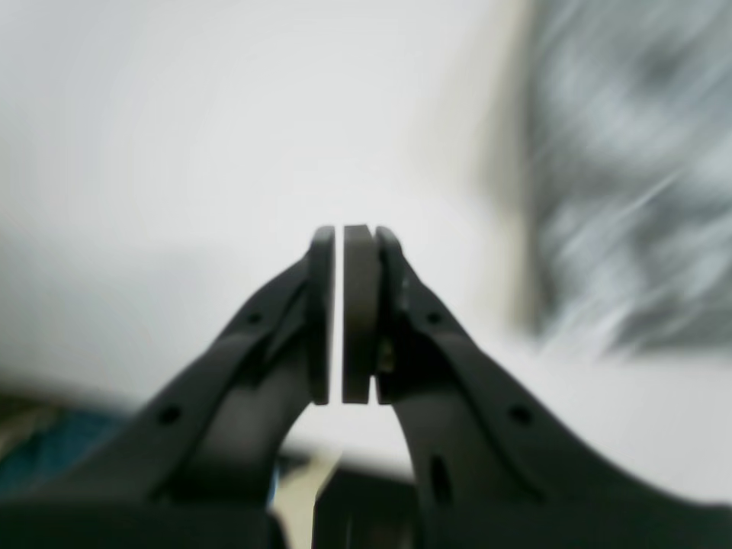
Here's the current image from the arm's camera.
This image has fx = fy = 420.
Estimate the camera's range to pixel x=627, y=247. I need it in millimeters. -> 180 mm
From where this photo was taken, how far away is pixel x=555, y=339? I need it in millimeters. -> 194 mm
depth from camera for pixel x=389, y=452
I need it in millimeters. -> 232 mm
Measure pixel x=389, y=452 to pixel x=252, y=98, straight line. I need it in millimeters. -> 215 mm
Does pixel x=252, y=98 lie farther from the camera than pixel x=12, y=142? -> No
